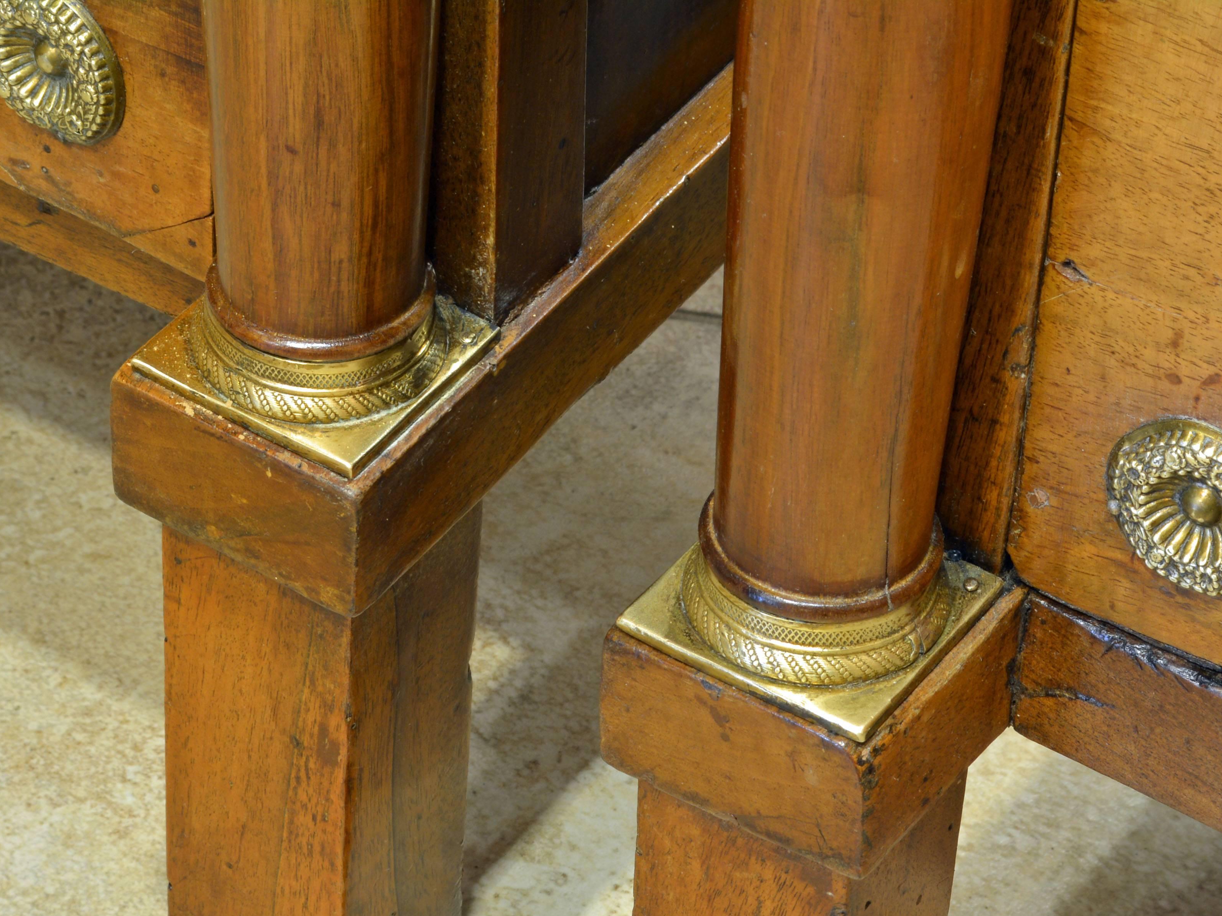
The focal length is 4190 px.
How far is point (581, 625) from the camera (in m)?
1.433
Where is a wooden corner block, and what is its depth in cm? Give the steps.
Position in the image: (803, 752)
Opposite edges: (602, 752), (1009, 721)
Apparent span = √((1009 - 602)² + (752 - 721)²) = 408 px
Actual span ≈ 9.7 cm
Distance from the camera = focal length × actual span / apparent span = 4190 × 9.7 / 408 = 99.6 cm
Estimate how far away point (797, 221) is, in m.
0.915
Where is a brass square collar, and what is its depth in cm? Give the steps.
Position in the image: (809, 700)
Opposite edges: (615, 622), (941, 653)
Apparent span = √((941 - 615)² + (653 - 622)²) = 327 px
Actual span ≈ 7.7 cm
Distance from the camera = focal length × actual span / apparent span = 4190 × 7.7 / 327 = 98.7 cm
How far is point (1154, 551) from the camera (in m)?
0.959
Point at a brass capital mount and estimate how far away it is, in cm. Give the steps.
Position in the image: (811, 649)
Opposite edges: (617, 622), (962, 634)
Apparent span = √((962 - 617)² + (634 - 622)²) = 345 px
Actual span ≈ 8.1 cm
Distance from the camera = focal length × actual span / apparent span = 4190 × 8.1 / 345 = 98.4 cm
